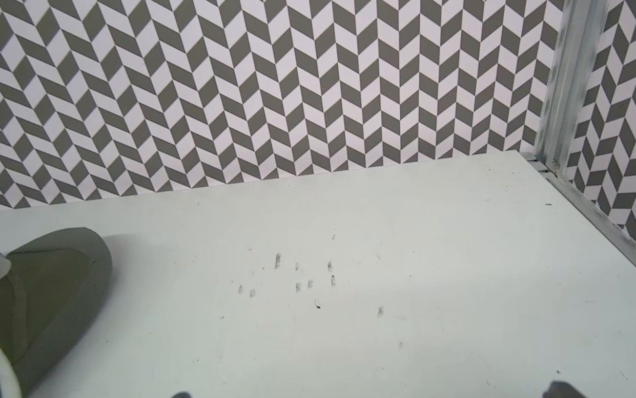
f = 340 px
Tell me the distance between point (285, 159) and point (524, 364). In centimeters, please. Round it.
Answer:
35cm
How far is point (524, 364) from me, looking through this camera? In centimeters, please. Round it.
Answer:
22cm
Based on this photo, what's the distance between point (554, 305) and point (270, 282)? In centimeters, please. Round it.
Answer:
23cm
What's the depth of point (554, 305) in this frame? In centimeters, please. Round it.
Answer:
25cm
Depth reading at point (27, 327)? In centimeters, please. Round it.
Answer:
25cm
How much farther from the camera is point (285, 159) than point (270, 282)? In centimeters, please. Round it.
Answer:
18cm
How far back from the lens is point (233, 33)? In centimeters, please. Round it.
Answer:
41cm
